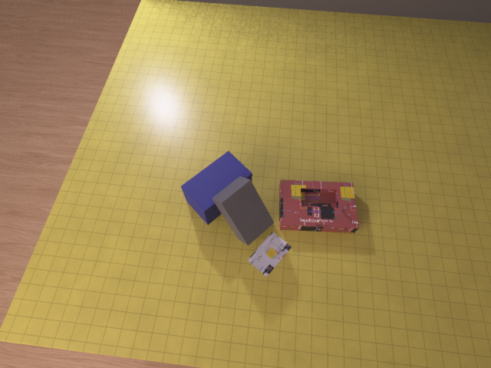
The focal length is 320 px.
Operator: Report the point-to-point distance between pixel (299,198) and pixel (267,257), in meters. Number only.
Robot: 0.150
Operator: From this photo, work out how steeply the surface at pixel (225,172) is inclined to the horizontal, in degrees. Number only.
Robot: 0
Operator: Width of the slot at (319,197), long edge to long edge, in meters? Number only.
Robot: 0.045
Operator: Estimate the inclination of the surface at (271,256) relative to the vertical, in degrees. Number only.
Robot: 90
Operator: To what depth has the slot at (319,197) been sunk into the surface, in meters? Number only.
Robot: 0.020
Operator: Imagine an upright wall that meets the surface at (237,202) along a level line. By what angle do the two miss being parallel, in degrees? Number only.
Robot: 42
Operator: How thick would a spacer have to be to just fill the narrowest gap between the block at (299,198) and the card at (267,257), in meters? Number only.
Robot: 0.013
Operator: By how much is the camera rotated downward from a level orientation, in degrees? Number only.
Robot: 62
